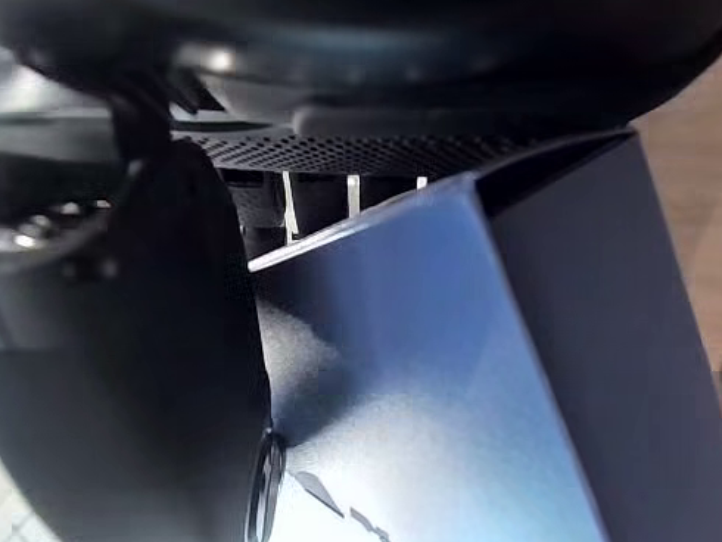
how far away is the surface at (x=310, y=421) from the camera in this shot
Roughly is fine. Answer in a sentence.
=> From the look of it, the surface at (x=310, y=421) is 3 in from the camera.
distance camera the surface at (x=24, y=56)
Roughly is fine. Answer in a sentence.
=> From the look of it, the surface at (x=24, y=56) is 2 in from the camera.
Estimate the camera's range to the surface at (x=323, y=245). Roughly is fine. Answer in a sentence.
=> The distance between the camera and the surface at (x=323, y=245) comes out to 3 in.
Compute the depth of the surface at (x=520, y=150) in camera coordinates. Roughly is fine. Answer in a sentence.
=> The distance from the camera to the surface at (x=520, y=150) is 2 in.
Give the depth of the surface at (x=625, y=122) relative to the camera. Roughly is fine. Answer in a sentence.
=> The distance from the camera to the surface at (x=625, y=122) is 3 in.
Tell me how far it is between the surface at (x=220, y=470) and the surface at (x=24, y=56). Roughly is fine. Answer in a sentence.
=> The vector from the surface at (x=220, y=470) to the surface at (x=24, y=56) has a length of 2 in.
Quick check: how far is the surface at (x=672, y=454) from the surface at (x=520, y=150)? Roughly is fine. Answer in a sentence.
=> The surface at (x=672, y=454) and the surface at (x=520, y=150) sit about 2 in from each other.
